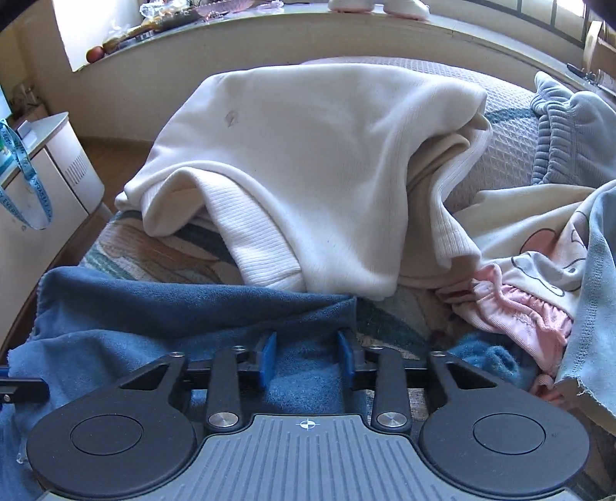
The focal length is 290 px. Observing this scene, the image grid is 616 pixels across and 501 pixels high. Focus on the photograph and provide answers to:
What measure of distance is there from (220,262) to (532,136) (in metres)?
0.295

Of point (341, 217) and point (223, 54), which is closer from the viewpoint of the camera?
point (341, 217)

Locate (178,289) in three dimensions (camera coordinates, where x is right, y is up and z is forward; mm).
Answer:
(-77, -14, 154)

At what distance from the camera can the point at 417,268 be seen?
16.8 cm

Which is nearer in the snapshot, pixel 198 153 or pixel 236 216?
pixel 236 216

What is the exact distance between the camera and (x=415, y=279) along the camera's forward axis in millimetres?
172

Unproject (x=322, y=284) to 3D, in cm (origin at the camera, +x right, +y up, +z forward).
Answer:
(0.7, -1.1, 16.6)

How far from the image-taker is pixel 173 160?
22.3 cm

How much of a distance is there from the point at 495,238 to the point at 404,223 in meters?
0.072

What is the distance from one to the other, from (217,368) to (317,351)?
0.064 meters

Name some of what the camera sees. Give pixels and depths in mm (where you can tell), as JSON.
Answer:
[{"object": "blue garment", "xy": [153, 316], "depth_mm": 152}, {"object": "folded white sweatshirt", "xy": [308, 154], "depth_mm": 203}, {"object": "white cabinet", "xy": [57, 181]}]

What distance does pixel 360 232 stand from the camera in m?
0.172

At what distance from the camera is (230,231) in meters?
0.178

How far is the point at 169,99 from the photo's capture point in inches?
29.33

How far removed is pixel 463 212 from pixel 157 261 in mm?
235

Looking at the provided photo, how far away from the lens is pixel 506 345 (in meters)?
0.115

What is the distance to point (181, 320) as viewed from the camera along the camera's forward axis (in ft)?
0.492

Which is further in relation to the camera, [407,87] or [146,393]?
[407,87]
